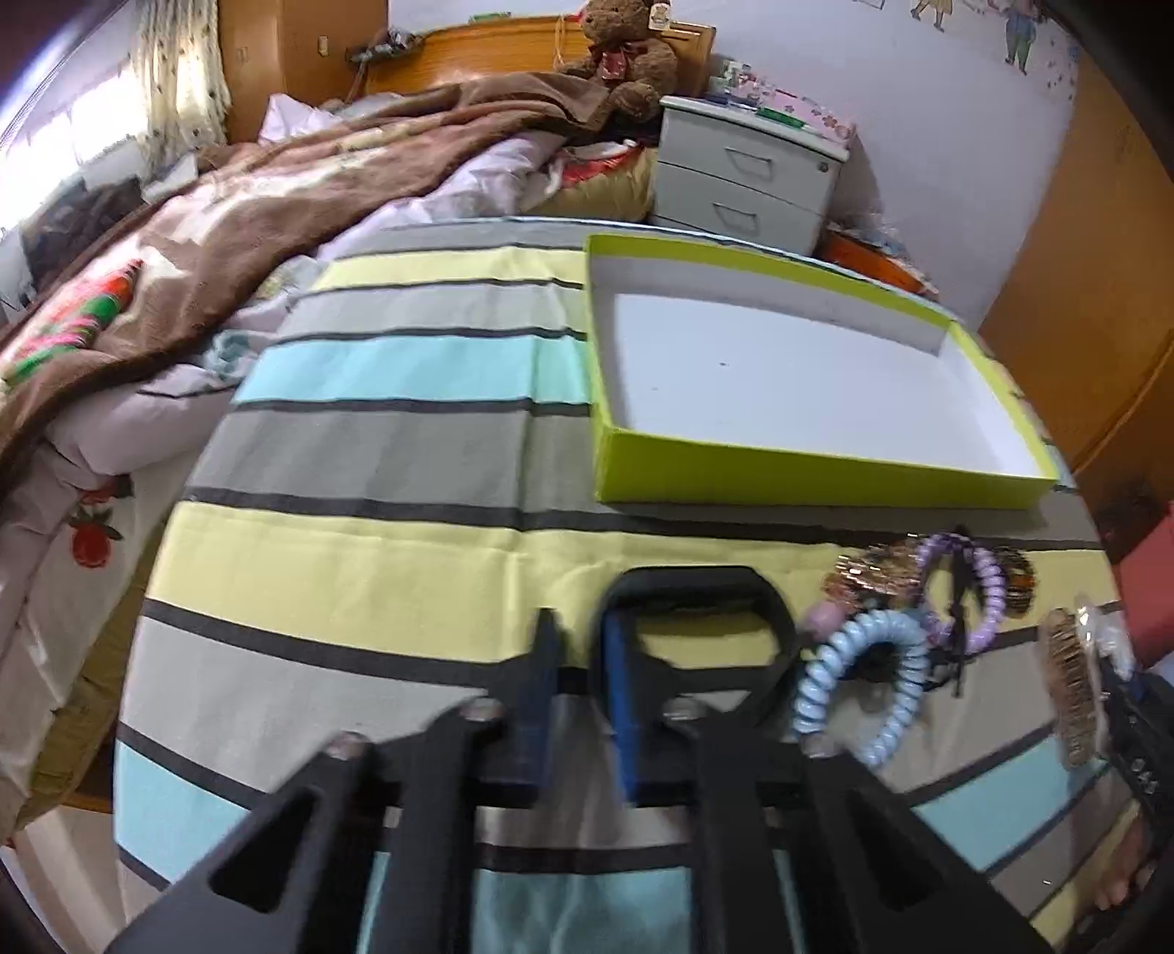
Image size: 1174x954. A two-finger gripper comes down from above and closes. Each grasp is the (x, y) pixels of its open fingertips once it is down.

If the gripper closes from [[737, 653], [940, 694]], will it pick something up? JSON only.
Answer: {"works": true}

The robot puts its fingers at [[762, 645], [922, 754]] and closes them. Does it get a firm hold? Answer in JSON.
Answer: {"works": true}

